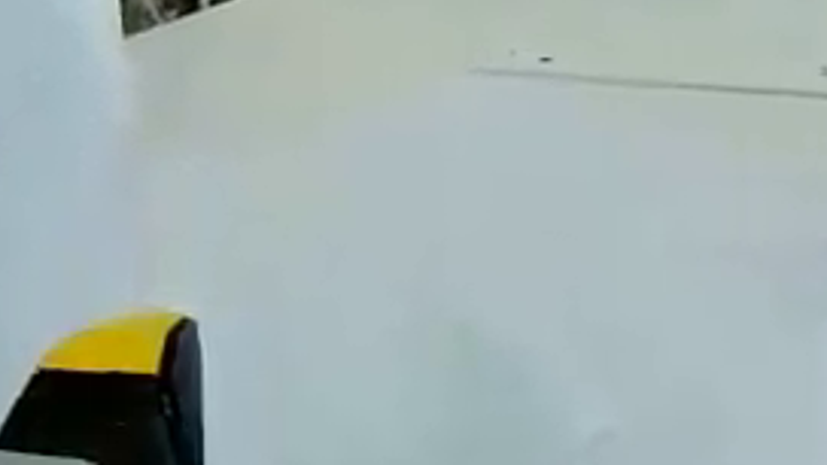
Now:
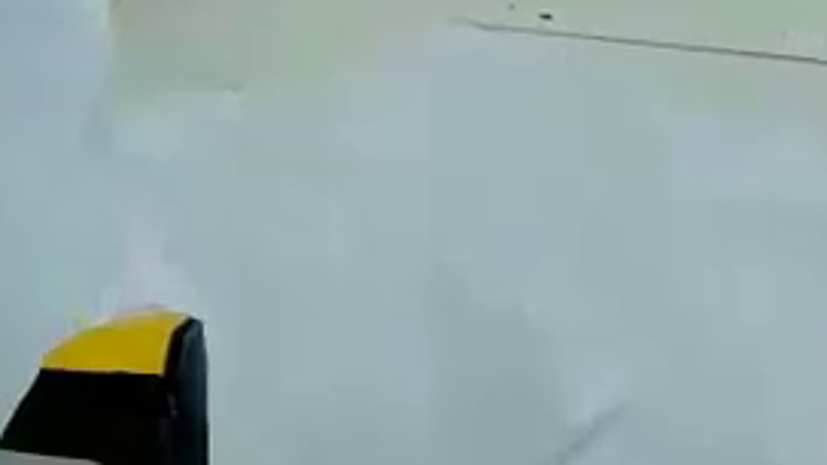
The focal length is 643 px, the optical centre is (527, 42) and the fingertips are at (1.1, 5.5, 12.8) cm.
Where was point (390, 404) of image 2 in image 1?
[394, 433]
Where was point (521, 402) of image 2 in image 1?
[518, 432]
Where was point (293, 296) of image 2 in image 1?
[302, 333]
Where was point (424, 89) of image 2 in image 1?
[429, 134]
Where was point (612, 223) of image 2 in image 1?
[609, 261]
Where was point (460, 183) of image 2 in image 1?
[463, 227]
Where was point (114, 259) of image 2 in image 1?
[129, 298]
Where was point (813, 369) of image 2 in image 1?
[810, 393]
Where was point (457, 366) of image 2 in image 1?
[458, 398]
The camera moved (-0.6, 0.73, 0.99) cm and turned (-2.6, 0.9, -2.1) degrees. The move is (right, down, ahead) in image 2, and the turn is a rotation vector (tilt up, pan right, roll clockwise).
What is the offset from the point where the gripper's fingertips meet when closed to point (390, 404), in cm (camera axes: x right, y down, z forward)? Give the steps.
Same point in image 1: (394, 433)
Lens distortion: too large to triangulate
Estimated depth: about 14.5 cm
Right of the camera: about -3.5 cm
Down from the camera: about 9.4 cm
Offset = (right, down, depth) - fingertips = (-3.5, 9.4, 14.5) - (1.1, 5.5, 12.8) = (-4.6, 3.9, 1.7) cm
Is that point where the fingertips would close? no
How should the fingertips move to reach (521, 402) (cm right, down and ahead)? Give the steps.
Same point in image 1: (518, 432)
Lens distortion: too large to triangulate
Estimated depth: about 14.7 cm
Right of the camera: about -0.1 cm
Down from the camera: about 9.3 cm
Offset = (right, down, depth) - fingertips = (-0.1, 9.3, 14.7) - (1.1, 5.5, 12.8) = (-1.2, 3.8, 1.9) cm
Is that point where the fingertips would close? no
